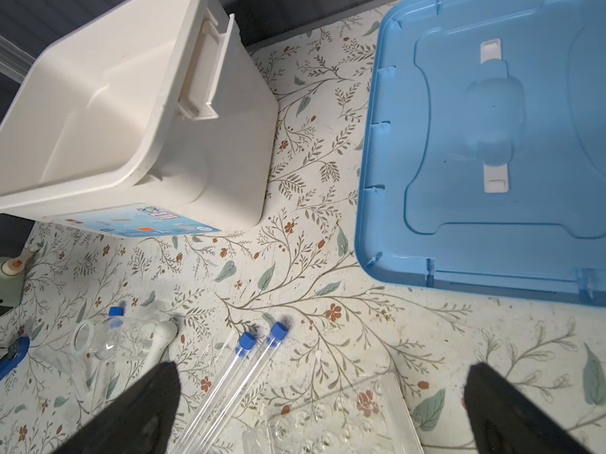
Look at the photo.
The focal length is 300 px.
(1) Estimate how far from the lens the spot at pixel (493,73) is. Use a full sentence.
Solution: The estimated depth of the spot at pixel (493,73) from the camera is 10.9 in.
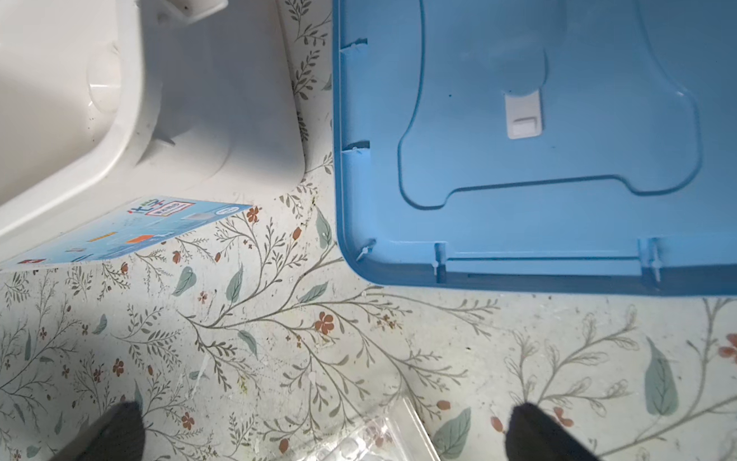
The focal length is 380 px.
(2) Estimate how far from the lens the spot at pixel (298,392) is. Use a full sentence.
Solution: The estimated depth of the spot at pixel (298,392) from the camera is 11.4 in.
